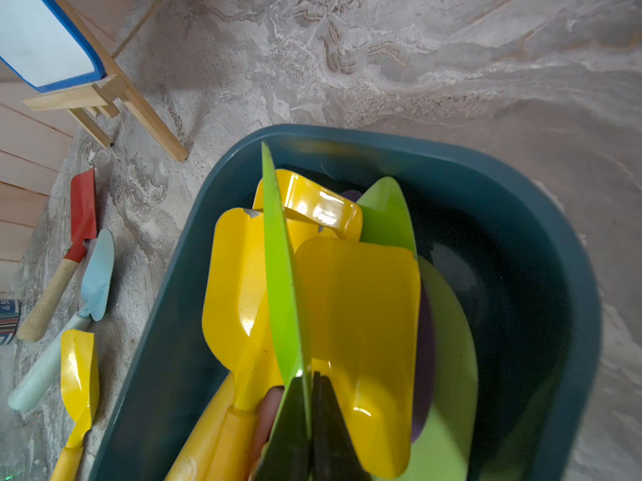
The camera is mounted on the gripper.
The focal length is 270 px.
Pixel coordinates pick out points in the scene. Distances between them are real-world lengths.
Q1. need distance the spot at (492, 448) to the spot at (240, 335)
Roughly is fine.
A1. 117 millimetres.

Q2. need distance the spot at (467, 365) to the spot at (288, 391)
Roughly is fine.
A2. 71 millimetres.

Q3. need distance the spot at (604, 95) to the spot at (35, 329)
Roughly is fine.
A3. 497 millimetres.

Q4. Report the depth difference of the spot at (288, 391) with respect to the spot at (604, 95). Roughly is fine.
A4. -45 millimetres.

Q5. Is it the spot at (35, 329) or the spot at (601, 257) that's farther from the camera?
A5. The spot at (35, 329).

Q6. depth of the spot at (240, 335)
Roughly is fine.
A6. 146 millimetres.

